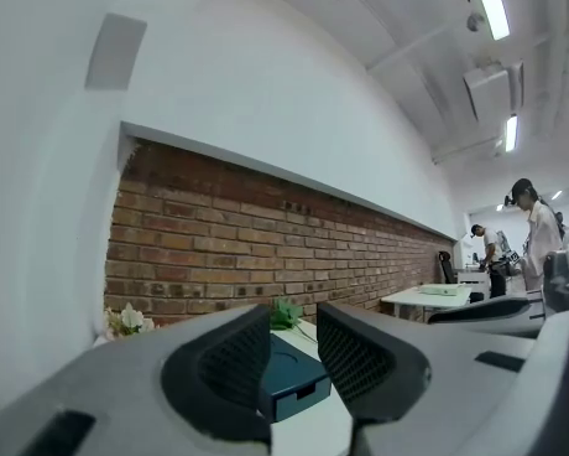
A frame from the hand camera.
Say the depth of the box located at <298, 374>. No need to be exact.
Around 317 mm
What depth would a depth sensor at the camera report for the surface at <302, 293>? No need to be exact.
Around 914 mm
What's the depth of the surface at <453, 218> in this frame? No need to be exact.
Around 3255 mm
Which sits further from the lens, the surface at <390, 196> or the surface at <418, 110>?
The surface at <418, 110>
what depth is the surface at <296, 361> at
No need to be exact.
Around 370 mm
Tell me the distance from the camera to the surface at <265, 252>. No need to be exact.
Around 831 mm
Depth reading at the surface at <382, 122>? No need to be exact.
Around 1535 mm
I'd like to know the distance between the box located at <298, 374> and the surface at <453, 218>. No need to be exact.
Around 4758 mm
